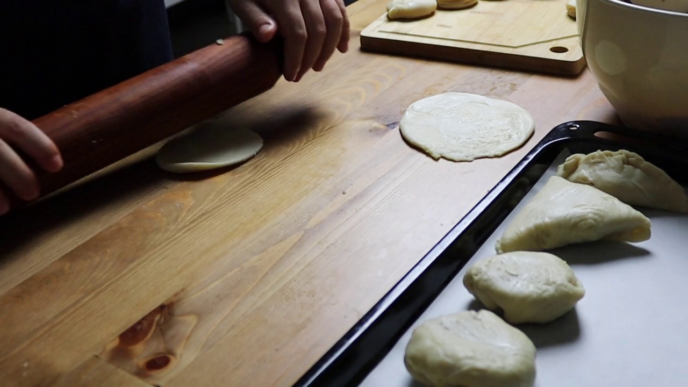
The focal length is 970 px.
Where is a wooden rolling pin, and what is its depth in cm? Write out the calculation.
Pixel: (155, 107)
Edges: (5, 189), (279, 47)
Apparent size = √((279 − 5)² + (189 − 47)²) = 309 px
Actual size ≈ 28.0 cm
Depth = focal length × actual size ÷ apparent size = 970 × 28.0 ÷ 309 = 87.9 cm
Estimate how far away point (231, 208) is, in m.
0.841
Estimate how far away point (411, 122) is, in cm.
94.5
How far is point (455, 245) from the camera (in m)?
0.750
